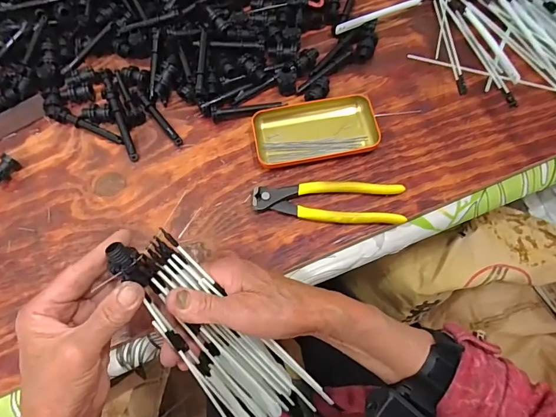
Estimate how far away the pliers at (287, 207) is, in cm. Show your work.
Edges: (252, 191), (405, 190)
Real size parallel to the image plane ≈ 16.8 cm
Size in pixels = √((405 − 252)² + (191 − 190)²) = 153 px
Focal length ≈ 390 px
Depth = focal length × real size ÷ size in pixels = 390 × 16.8 ÷ 153 = 42.8 cm
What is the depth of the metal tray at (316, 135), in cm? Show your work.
Edges: (254, 141), (376, 120)
Real size parallel to the image plane ≈ 14.7 cm
Size in pixels = √((376 − 254)² + (141 − 120)²) = 124 px
Depth = focal length × real size ÷ size in pixels = 390 × 14.7 ÷ 124 = 46.2 cm
